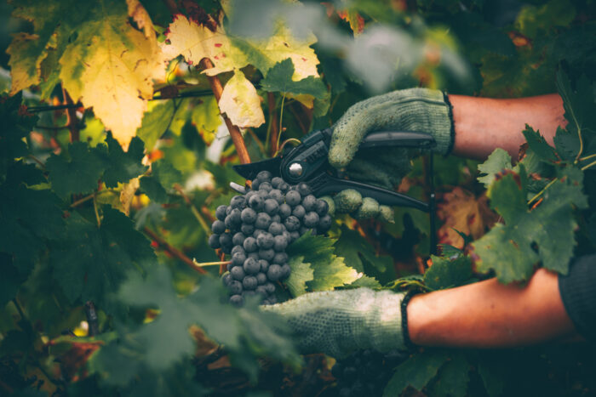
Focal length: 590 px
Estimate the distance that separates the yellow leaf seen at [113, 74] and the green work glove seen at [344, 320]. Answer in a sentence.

The straight-line distance between the yellow leaf seen at [113, 74] and the green work glove seen at [344, 320] is 340 millimetres.

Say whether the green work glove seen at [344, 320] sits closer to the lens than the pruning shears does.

Yes.

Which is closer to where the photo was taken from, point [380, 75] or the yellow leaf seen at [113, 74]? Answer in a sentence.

Of the yellow leaf seen at [113, 74] and point [380, 75], the one nearer the lens is the yellow leaf seen at [113, 74].

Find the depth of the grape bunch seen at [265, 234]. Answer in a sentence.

The camera sees the grape bunch seen at [265, 234] at a depth of 577 millimetres.

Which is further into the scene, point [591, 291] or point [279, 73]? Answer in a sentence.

Between point [591, 291] and point [279, 73], the more distant from the lens is point [279, 73].

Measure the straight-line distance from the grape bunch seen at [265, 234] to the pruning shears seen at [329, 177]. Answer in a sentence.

The Euclidean distance from the grape bunch seen at [265, 234] to the pruning shears seen at [329, 177] measures 121 millimetres.

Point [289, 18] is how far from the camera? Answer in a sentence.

Measured from the camera, point [289, 18] is 656 millimetres away.

